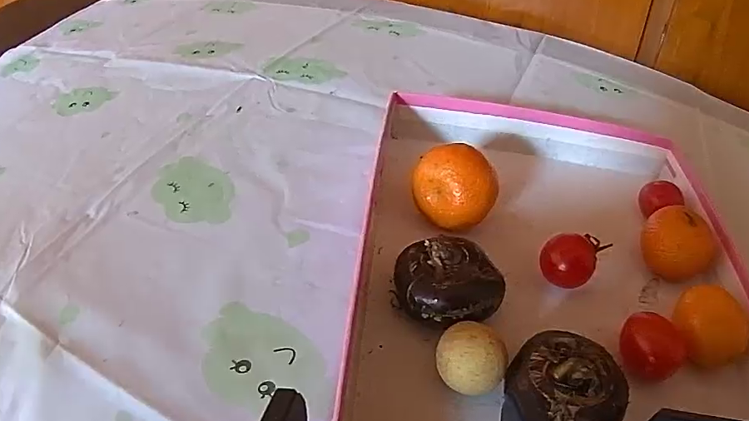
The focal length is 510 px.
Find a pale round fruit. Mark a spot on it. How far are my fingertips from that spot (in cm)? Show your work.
Where the fingertips would meet: pixel (400, 399), depth ≈ 13.1 cm
Pale round fruit: pixel (470, 357), depth ≈ 17.8 cm
Forward = object depth − fingertip depth = 17.8 − 13.1 = 4.7 cm
Right of the fingertips ≈ 2.5 cm
Down from the fingertips ≈ -0.2 cm
Total distance = √(forward² + right² + down²) = √(4.7² + 2.5² + (-0.2)²) = 5.3 cm
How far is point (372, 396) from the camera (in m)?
0.186
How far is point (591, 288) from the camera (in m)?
0.235
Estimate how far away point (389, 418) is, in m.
0.181
